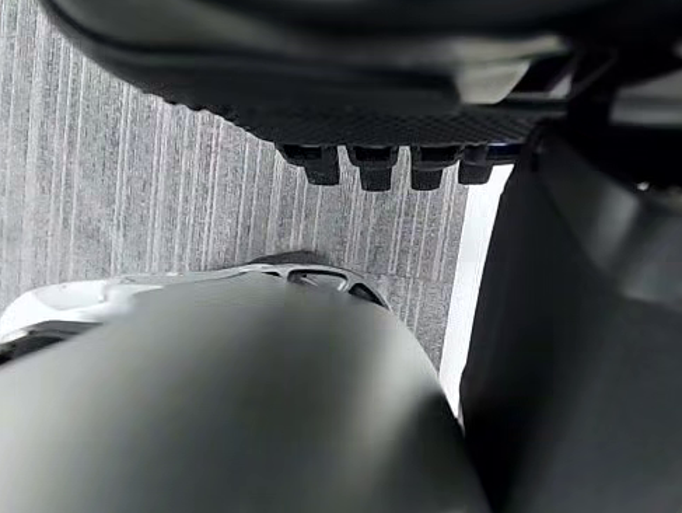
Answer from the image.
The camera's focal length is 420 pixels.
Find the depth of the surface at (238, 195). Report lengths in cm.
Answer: About 59.2 centimetres.
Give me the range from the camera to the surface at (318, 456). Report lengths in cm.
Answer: About 6.1 centimetres.
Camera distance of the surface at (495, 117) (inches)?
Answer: About 2.6 inches.
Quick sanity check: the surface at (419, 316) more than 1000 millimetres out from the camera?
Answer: No.
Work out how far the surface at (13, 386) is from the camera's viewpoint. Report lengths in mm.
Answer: About 71 millimetres.
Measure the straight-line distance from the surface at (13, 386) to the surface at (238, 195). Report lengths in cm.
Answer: About 53.8 centimetres.
